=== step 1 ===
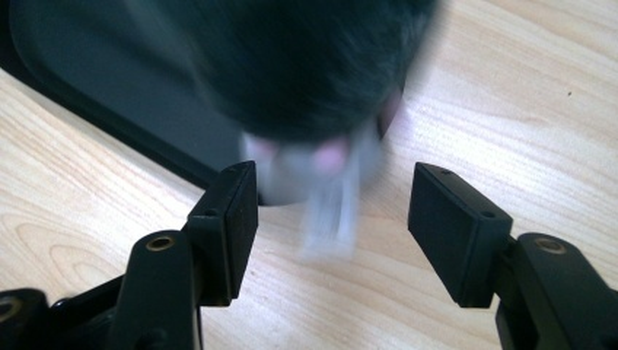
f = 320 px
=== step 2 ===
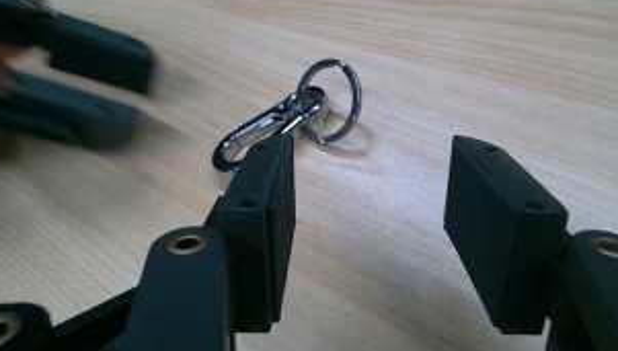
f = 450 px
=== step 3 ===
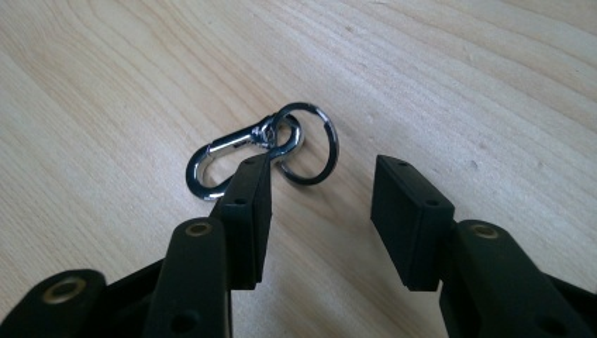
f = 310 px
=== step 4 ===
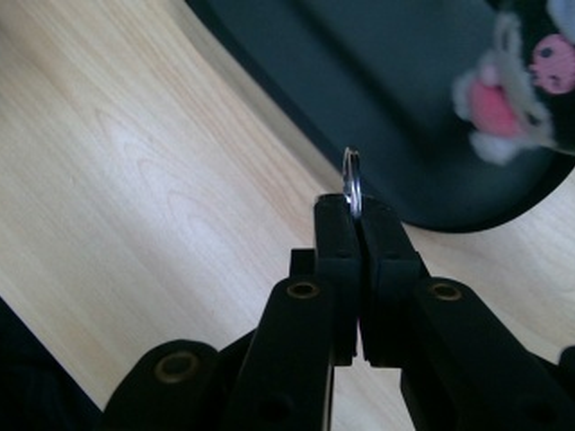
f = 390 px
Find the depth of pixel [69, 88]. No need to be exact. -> 28 cm
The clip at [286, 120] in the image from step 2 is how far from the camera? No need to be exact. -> 17 cm
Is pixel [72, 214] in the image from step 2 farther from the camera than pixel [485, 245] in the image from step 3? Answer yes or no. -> yes
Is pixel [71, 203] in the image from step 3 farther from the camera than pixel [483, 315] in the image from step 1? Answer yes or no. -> no
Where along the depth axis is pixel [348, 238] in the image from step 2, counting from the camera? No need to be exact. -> 14 cm
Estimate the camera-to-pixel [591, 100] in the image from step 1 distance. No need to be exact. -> 19 cm
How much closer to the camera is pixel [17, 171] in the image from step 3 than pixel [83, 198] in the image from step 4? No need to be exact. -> 14 cm
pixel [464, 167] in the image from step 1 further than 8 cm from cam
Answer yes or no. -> yes
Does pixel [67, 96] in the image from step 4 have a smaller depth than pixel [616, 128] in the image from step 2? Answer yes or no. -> no
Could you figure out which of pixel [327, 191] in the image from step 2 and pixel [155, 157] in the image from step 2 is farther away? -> pixel [155, 157] in the image from step 2
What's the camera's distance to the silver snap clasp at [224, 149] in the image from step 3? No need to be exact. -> 12 cm
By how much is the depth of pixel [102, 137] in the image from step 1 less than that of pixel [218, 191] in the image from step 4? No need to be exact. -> 5 cm
